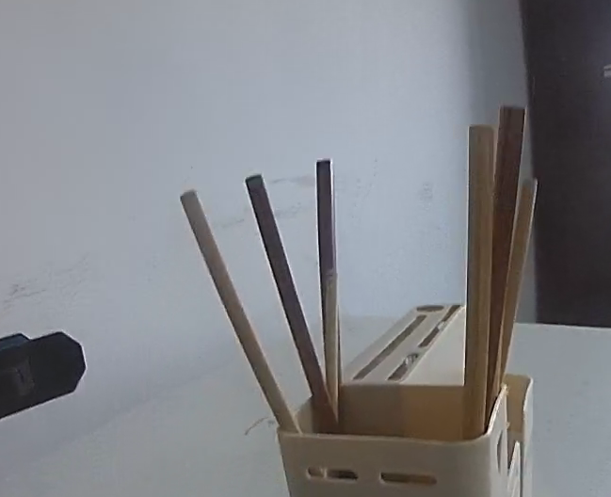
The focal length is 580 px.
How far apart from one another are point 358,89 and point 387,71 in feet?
0.447

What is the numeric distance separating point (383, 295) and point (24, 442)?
0.849 m

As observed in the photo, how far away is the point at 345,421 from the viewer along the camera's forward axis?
0.195 meters

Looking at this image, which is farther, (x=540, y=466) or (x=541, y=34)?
(x=541, y=34)

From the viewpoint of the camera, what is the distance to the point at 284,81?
1.048m

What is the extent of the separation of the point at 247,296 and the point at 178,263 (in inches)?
6.12

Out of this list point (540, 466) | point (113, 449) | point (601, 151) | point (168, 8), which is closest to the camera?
point (540, 466)

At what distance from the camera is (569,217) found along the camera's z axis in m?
1.975

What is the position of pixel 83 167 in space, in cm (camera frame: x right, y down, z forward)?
(-30.1, -12.2, 74.1)

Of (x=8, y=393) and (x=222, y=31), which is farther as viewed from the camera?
(x=222, y=31)

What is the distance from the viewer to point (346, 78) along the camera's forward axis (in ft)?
3.928

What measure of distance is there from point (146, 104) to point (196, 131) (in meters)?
0.103

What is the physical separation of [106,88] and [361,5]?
68.2 centimetres

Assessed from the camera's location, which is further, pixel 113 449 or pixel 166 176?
pixel 166 176

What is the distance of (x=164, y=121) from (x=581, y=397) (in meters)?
0.683

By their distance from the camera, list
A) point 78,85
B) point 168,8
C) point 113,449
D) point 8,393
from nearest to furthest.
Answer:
point 8,393
point 113,449
point 78,85
point 168,8

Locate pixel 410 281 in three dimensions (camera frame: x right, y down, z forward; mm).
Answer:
(250, 79, 1381)

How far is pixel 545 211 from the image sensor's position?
6.680 ft

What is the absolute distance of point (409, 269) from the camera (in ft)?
4.535

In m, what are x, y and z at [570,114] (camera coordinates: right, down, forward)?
(0.922, -0.531, 1.922)

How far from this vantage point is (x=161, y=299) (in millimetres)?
836

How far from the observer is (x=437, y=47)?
59.07 inches

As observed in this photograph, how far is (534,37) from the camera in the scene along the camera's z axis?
1.971 meters
